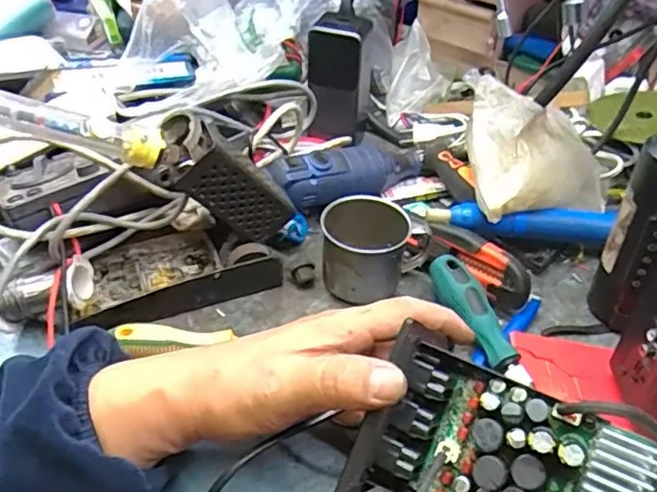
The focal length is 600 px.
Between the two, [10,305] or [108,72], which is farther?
[108,72]

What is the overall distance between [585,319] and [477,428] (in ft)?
0.774

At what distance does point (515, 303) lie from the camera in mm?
459

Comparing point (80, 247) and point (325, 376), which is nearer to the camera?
point (325, 376)

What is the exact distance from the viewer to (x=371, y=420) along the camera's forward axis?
0.283 meters

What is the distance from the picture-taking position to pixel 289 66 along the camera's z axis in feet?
2.140

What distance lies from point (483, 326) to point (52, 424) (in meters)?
0.277

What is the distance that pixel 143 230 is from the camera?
1.541 ft

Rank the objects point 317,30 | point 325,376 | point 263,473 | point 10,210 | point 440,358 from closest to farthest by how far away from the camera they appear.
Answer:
point 325,376
point 440,358
point 263,473
point 10,210
point 317,30

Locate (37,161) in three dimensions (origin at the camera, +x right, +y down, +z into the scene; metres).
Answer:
(-0.245, -0.071, 0.515)

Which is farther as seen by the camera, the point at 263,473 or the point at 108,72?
the point at 108,72

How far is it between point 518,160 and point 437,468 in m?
0.278

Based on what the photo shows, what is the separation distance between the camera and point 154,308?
0.447m

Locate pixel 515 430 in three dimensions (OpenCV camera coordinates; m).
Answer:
(0.089, 0.088, 0.279)

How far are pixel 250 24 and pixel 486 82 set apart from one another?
0.802ft

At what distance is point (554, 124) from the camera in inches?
20.11

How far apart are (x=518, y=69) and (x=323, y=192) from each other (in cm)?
36.8

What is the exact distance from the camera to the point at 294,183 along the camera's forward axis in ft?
1.667

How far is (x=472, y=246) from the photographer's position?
1.543 ft

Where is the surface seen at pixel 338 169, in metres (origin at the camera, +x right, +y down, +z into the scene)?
(0.009, -0.068, 0.530)

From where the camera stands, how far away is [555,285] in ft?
1.649

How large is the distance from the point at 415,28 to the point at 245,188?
0.377m

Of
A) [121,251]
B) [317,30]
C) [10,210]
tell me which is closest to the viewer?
[10,210]
